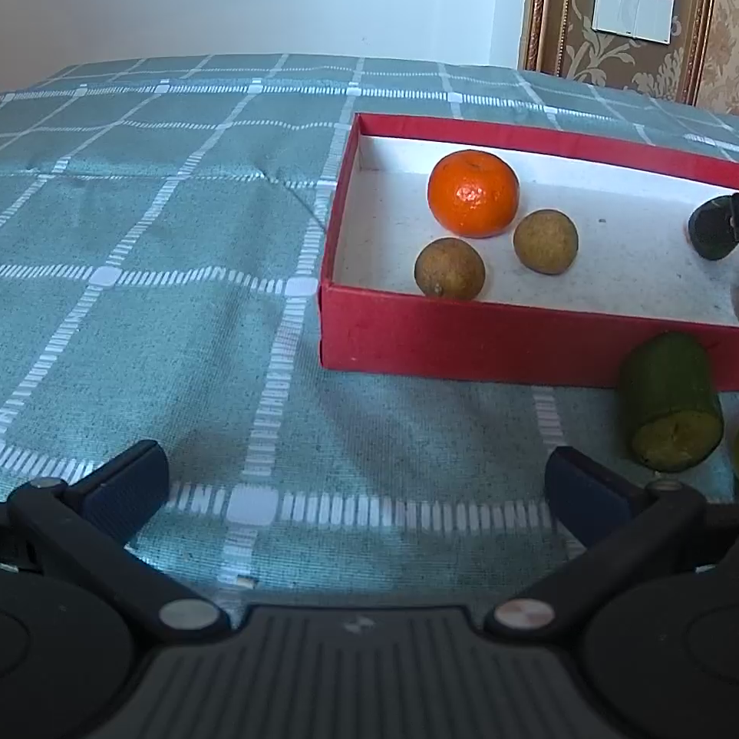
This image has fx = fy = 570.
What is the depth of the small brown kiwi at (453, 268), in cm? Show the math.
Actual span: about 2.7 cm
Endpoints: (414, 268), (484, 268)
Apparent span = 484 - 414 = 70 px
Depth = focal length * actual span / apparent span = 570 * 2.7 / 70 = 22.0 cm
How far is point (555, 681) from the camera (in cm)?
4.8
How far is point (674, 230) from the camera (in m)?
0.30
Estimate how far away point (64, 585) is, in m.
0.06
